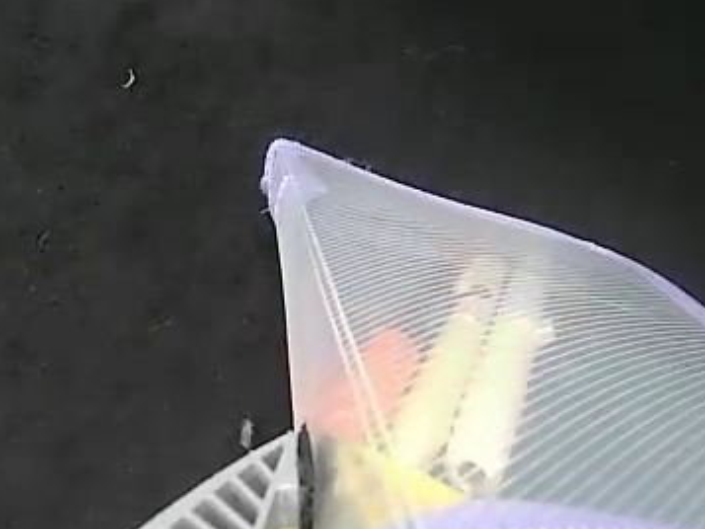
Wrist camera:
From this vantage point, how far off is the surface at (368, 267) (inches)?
9.2 in
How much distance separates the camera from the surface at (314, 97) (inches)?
11.6 in
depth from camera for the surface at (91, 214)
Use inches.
10.9 in
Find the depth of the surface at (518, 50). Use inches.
12.1 in
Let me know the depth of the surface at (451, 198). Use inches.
11.6 in
